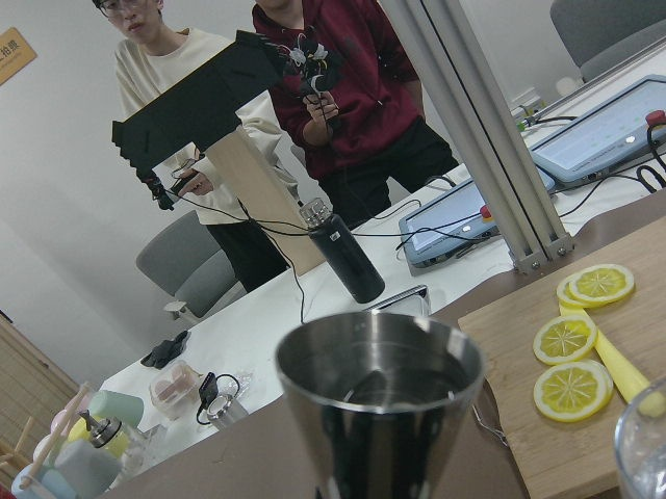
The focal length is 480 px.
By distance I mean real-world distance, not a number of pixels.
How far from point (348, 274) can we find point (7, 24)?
215.3cm

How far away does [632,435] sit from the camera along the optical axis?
170mm

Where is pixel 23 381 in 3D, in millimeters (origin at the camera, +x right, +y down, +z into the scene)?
(-1159, 482, 1802)

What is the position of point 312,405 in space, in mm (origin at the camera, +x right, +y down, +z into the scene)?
(-9, 63, 198)

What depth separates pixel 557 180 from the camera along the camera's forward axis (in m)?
0.880

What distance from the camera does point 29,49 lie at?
2146 millimetres

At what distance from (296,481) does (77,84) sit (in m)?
2.298

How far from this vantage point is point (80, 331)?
8.758 ft

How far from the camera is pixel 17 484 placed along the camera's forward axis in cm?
79.5

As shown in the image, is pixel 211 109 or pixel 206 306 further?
pixel 206 306

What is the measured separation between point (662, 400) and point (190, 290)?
2.248 metres

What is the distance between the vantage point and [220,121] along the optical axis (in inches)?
43.09

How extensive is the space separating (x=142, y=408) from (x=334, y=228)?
522 mm

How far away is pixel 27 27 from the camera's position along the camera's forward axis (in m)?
2.126

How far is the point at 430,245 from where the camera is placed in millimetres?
932

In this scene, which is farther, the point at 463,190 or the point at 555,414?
the point at 463,190

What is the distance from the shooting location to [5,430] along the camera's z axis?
1661mm

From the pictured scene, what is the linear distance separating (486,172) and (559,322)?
0.174 metres

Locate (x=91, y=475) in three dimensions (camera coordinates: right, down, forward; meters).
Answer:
(-0.391, 0.361, 0.778)

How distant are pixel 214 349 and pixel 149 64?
3.250 ft

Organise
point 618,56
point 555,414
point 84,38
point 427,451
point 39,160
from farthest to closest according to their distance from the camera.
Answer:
1. point 39,160
2. point 84,38
3. point 618,56
4. point 555,414
5. point 427,451

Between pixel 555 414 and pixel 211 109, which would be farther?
pixel 211 109

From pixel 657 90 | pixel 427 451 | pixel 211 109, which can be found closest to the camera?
pixel 427 451
